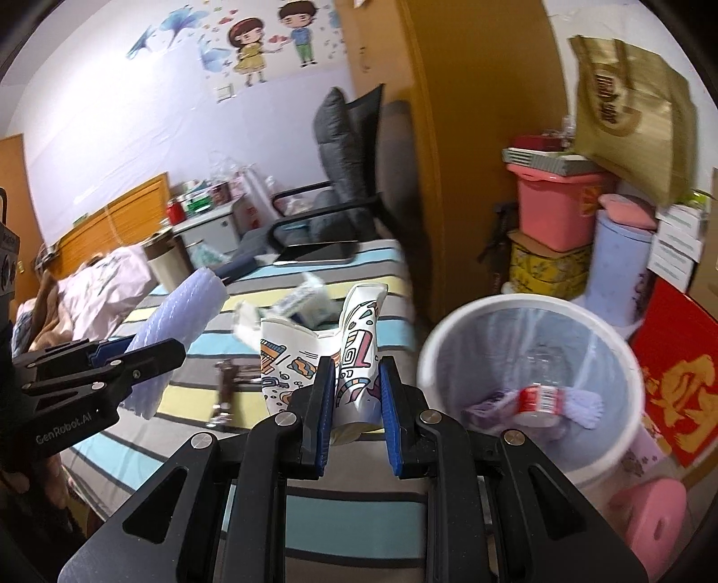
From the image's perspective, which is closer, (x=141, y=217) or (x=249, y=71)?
(x=249, y=71)

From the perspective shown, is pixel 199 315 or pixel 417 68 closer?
pixel 199 315

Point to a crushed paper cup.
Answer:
[314, 359]

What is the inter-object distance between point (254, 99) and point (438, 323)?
4.339 ft

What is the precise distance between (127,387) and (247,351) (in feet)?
0.73

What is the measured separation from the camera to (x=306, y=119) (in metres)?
1.15

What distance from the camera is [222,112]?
105.2cm

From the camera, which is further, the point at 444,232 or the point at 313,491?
the point at 444,232

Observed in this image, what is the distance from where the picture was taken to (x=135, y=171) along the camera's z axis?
3.558ft

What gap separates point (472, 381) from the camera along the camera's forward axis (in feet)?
1.05

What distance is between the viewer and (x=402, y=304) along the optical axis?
34.6 centimetres

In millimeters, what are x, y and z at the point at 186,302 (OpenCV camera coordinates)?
(-104, 3, 152)

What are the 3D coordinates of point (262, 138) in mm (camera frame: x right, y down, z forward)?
(-439, -788, 1156)

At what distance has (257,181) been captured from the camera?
1109 mm

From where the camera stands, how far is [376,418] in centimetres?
10.1

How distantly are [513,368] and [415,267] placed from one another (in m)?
0.59

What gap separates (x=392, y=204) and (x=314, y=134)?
1.294 ft

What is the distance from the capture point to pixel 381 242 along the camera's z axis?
518mm
